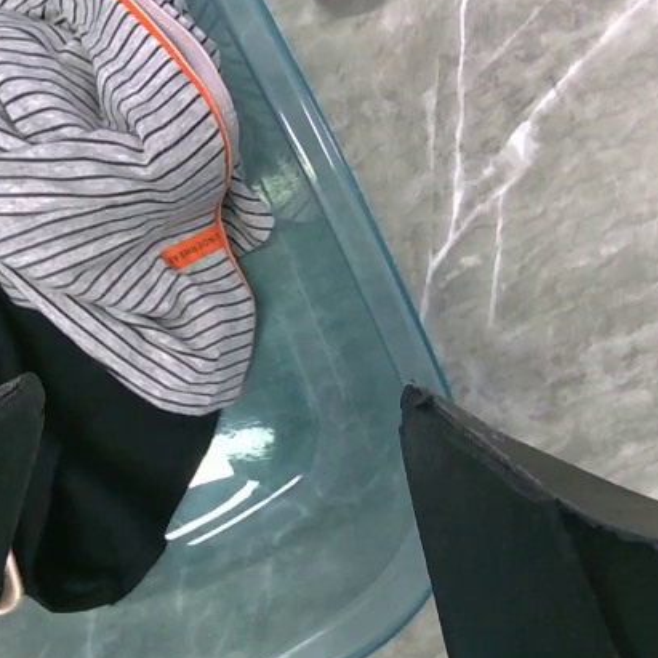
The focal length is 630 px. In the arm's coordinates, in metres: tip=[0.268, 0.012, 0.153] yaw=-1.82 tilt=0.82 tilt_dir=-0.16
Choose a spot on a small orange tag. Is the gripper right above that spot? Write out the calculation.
Small orange tag: pixel (202, 245)
Spot straight below the gripper: (261, 341)
Offset right in the picture ≈ -0.023 m
Offset up in the picture ≈ 0.042 m
Picture right, in the arm's axes = (cos(yaw), sin(yaw)) = (cos(-1.82), sin(-1.82)) = (-0.247, -0.969)
Picture up, in the arm's axes = (-sin(yaw), cos(yaw)) = (0.969, -0.247)
Move = offset right × picture right + offset up × picture up = -0.023 × (-0.247, -0.969) + 0.042 × (0.969, -0.247) = (0.046, 0.012) m
New position = tip + move = (0.268, 0.012) + (0.046, 0.012) = (0.314, 0.024) m
Distance to move = √(0.046² + 0.012²) = 0.048 m
Lined up (within 0.02 m)? 0.048 ≥ 0.02, so no
